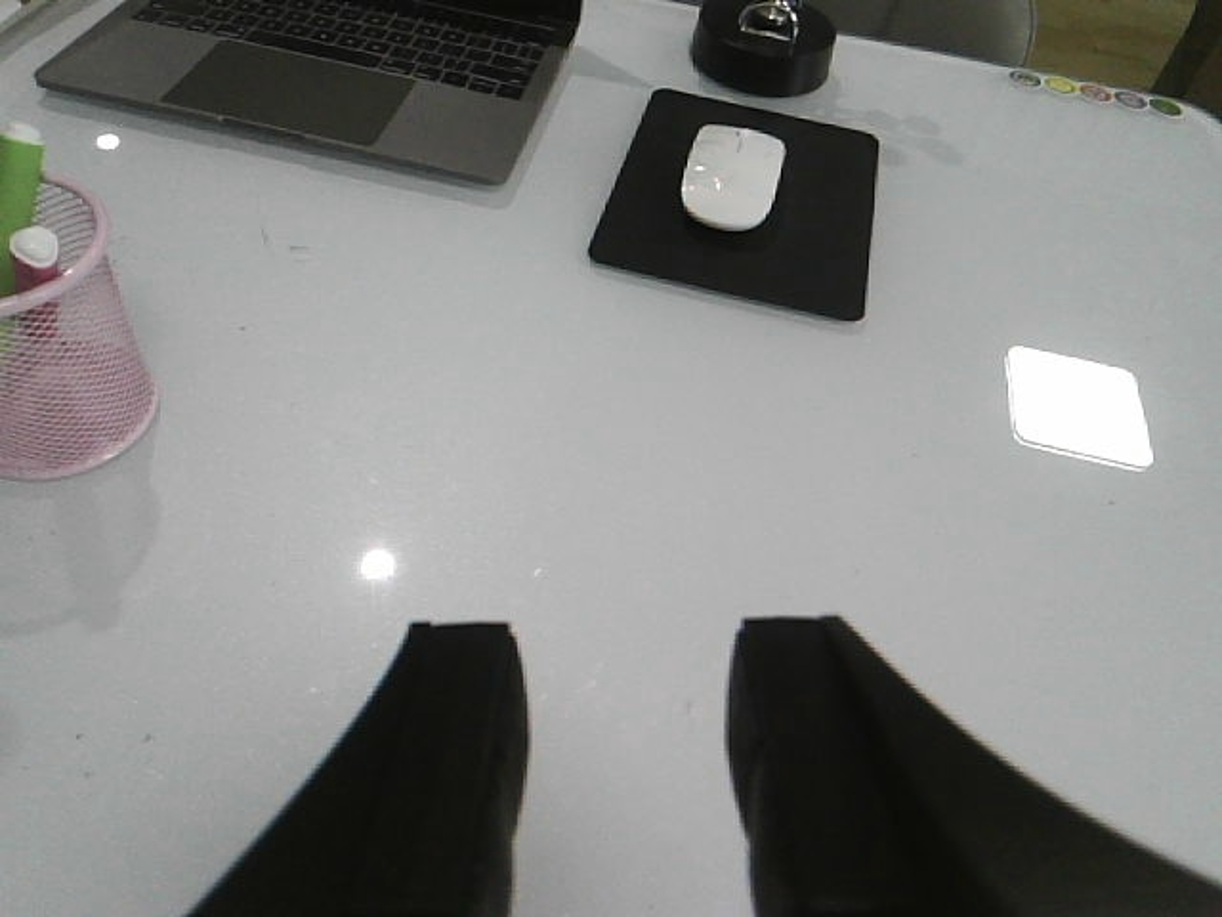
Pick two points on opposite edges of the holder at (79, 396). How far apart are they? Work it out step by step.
Physical size ≈ 12.0 cm
Opposite edges: (78, 188), (78, 472)
Apparent size = 472 − 188 = 284 px
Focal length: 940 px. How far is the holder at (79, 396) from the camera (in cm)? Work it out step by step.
Distance from the camera = focal length × physical size ÷ apparent size = 940 × 12.0 ÷ 284 = 39.7 cm
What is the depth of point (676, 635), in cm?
39.4
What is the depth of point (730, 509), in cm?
44.0
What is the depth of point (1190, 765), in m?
0.382
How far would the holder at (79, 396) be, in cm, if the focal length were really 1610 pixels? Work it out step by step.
Distance from the camera = focal length × physical size ÷ apparent size = 1610 × 12.0 ÷ 284 = 68.0 cm
